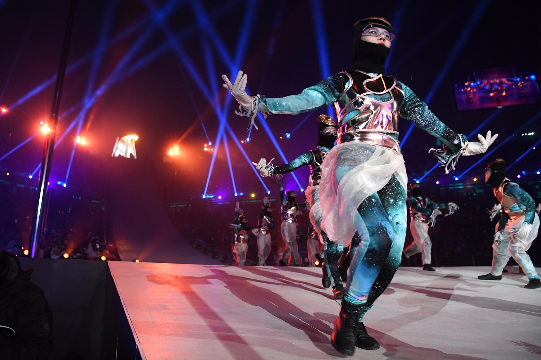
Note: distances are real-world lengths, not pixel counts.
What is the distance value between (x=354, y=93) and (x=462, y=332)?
6.13 ft

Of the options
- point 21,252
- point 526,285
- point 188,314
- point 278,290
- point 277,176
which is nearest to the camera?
point 188,314

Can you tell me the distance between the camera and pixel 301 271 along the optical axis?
652 centimetres

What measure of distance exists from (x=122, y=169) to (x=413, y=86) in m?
19.0

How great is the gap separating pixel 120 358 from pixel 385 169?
2.04 m

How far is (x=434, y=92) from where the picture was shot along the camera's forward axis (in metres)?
20.6

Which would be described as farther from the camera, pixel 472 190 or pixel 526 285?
pixel 472 190

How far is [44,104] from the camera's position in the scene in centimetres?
1594

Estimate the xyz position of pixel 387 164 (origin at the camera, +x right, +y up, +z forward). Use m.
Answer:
(0.77, 0.10, 2.33)

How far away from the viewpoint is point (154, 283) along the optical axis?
4.04 m

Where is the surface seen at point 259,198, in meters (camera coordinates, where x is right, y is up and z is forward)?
(-0.73, -1.24, 23.47)

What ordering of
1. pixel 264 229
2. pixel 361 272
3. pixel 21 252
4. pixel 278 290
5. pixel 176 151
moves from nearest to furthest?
pixel 361 272 < pixel 278 290 < pixel 264 229 < pixel 21 252 < pixel 176 151

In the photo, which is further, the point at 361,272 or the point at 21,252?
the point at 21,252

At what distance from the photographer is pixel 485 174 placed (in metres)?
6.23

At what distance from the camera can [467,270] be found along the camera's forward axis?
7.19 m

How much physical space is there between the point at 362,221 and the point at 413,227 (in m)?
6.83

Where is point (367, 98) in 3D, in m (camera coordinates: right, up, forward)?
(0.70, 0.59, 2.54)

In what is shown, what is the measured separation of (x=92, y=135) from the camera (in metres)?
21.3

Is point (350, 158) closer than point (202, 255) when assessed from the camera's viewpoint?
Yes

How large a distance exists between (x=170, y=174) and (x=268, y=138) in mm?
8388

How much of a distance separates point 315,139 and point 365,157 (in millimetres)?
20003

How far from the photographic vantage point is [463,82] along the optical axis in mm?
20609

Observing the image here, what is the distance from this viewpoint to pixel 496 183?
604 cm
